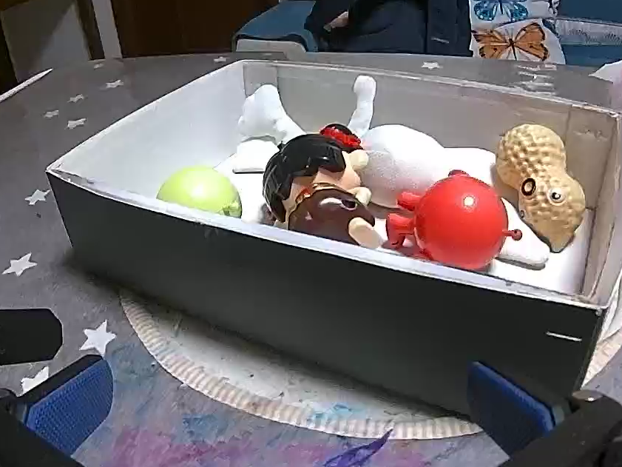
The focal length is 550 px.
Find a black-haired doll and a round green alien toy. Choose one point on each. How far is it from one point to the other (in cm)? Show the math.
Black-haired doll: pixel (316, 194), depth ~ 27.1 cm
Round green alien toy: pixel (200, 187), depth ~ 29.8 cm
Gap across the image ~ 6.2 cm
Depth gap = 29.8 - 27.1 = 2.7 cm
Distance = sqrt(gap across the image**2 + depth gap**2) = sqrt(6.2**2 + 2.7**2) = 6.8 cm
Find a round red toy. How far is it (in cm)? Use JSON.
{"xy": [455, 224], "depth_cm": 25.6}
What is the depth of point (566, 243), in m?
0.282
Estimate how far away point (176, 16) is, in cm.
255.2
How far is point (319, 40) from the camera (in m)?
1.328
